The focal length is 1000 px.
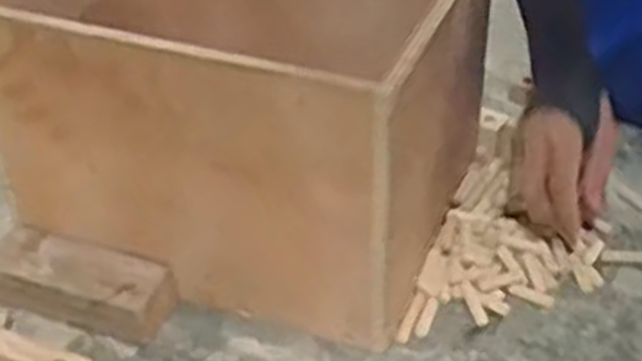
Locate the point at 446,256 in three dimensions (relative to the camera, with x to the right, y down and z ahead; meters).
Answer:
(0.104, 0.063, 0.823)

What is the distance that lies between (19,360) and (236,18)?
0.367m

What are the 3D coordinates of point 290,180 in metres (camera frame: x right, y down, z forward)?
(-0.020, 0.000, 0.680)

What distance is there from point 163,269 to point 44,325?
10.2 cm

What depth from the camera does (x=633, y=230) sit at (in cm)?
87.2

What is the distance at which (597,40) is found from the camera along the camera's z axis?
960 millimetres

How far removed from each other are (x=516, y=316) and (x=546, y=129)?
0.150 m

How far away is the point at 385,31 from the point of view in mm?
871

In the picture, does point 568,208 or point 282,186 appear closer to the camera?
point 282,186

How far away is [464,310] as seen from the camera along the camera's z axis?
2.601 feet

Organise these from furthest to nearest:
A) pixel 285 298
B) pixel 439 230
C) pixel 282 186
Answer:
pixel 439 230, pixel 285 298, pixel 282 186

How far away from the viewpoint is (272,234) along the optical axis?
2.373 feet

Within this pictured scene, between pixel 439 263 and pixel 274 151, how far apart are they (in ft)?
0.706

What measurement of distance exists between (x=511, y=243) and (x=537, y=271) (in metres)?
0.033

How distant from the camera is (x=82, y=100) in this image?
719mm

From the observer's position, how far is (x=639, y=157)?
954 mm

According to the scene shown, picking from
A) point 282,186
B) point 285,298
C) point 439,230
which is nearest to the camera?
point 282,186

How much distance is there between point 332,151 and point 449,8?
0.152m

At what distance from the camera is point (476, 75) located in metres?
0.889

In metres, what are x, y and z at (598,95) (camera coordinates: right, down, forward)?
(0.231, -0.070, 0.821)

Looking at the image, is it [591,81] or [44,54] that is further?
[591,81]

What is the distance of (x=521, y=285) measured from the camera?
80.6 centimetres

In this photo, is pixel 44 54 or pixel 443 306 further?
pixel 443 306
